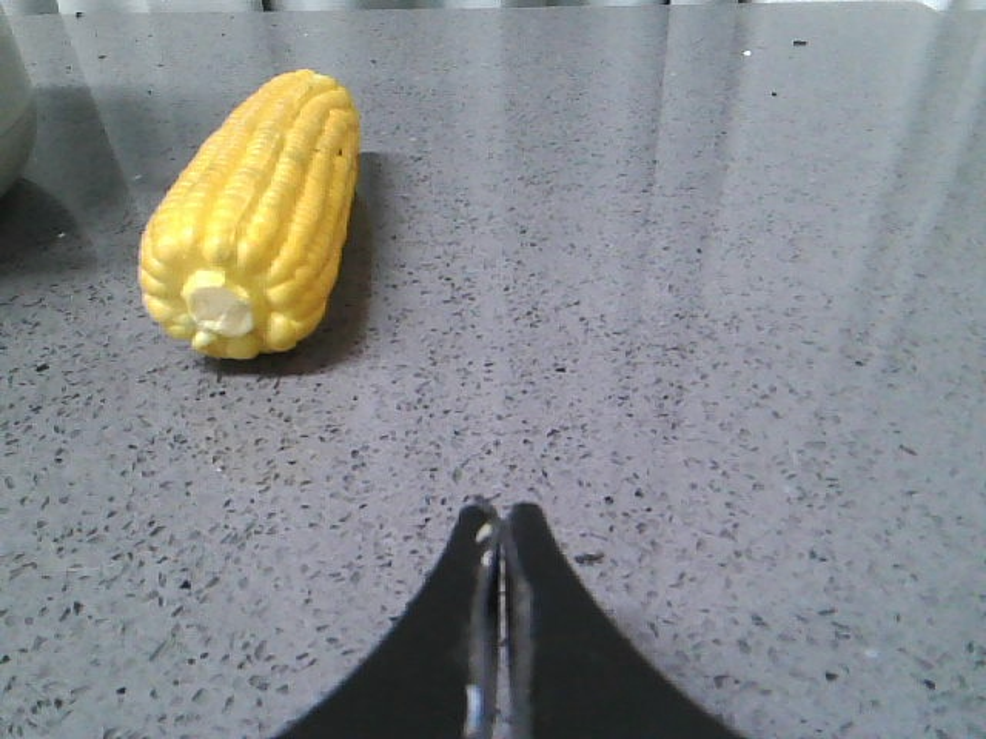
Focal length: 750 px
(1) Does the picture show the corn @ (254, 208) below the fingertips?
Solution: no
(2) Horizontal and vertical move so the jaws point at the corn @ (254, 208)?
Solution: 6.4 cm to the left; 3.6 cm up
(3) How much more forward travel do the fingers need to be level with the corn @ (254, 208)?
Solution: approximately 10.4 cm
